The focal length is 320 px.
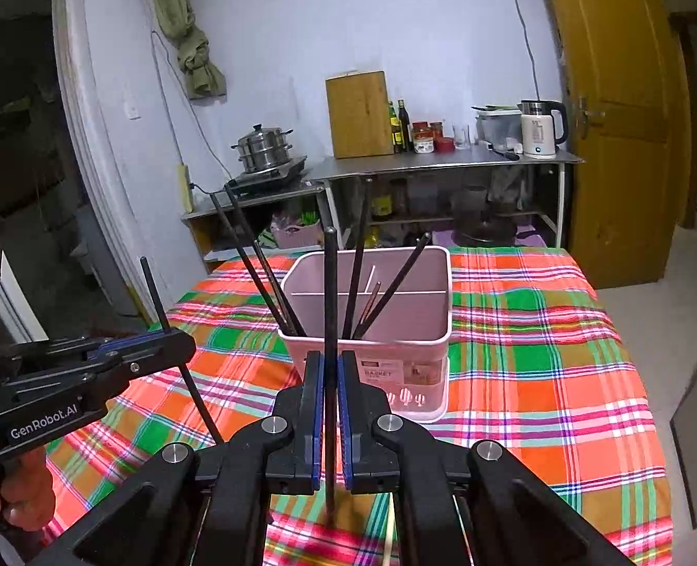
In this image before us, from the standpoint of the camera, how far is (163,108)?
1188 mm

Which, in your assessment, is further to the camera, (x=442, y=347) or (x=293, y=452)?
(x=442, y=347)

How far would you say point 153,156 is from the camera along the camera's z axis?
1179mm

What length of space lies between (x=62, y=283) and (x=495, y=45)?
12.576ft

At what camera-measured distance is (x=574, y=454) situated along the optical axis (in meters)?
0.200

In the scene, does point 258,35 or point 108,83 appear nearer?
point 108,83

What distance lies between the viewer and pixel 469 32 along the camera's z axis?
113.3 centimetres

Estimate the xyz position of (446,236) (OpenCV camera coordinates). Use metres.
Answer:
(0.470, -0.222, 1.473)

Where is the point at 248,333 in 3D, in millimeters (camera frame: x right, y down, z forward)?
(-144, 74, 443)

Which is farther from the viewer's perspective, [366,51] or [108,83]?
[366,51]

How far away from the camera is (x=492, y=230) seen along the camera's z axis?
1.304m

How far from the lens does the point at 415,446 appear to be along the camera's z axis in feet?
0.235

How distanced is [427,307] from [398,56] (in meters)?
1.539

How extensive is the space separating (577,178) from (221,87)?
1.863 metres

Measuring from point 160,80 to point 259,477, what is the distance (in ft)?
5.731

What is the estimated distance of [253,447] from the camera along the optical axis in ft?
0.224

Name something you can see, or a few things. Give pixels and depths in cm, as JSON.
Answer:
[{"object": "light wooden chopstick", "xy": [387, 544], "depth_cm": 18.5}, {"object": "pink utensil basket", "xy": [371, 348], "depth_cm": 24.7}]

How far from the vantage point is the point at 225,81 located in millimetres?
1448
